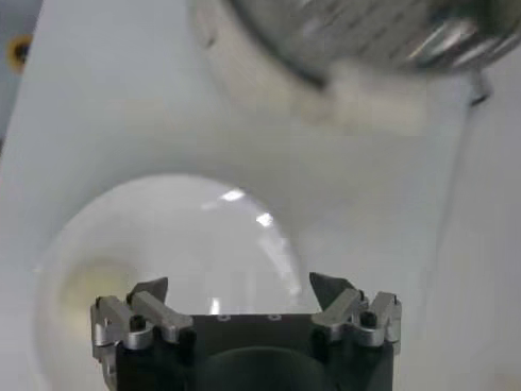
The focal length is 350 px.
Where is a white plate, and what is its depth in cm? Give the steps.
Pixel: (178, 227)
Edge pixels: (35, 317), (276, 224)
Apparent span = sqrt((276 - 35)^2 + (317 - 224)^2) = 258 px
Actual span: about 29.1 cm
Distance from the camera = focal length * actual span / apparent span = 350 * 29.1 / 258 = 39.5 cm
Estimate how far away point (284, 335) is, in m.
0.15
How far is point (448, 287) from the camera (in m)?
0.52
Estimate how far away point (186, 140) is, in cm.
42.8
